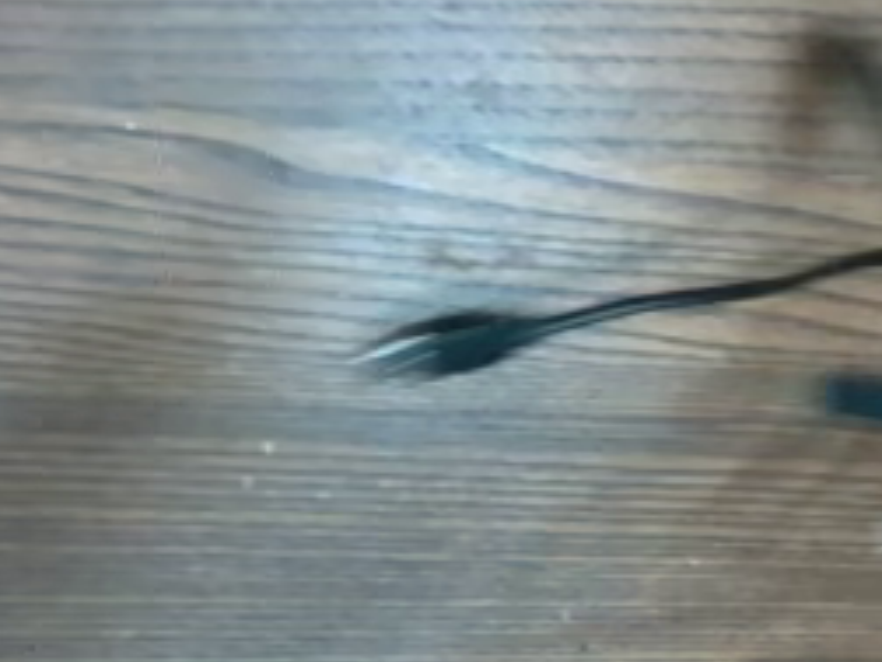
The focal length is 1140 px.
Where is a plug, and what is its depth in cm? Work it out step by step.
Location: (449, 345)
Opposite edges: (358, 362), (526, 329)
Size in the image = sqrt((526 - 358)^2 + (362 - 329)^2) = 171 px
True size ≈ 4.7 cm
Distance from the camera = focal length * true size / size in the image = 1140 * 4.7 / 171 = 31.3 cm
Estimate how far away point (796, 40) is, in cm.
32.8
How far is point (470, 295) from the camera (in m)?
0.313
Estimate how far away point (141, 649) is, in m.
0.304
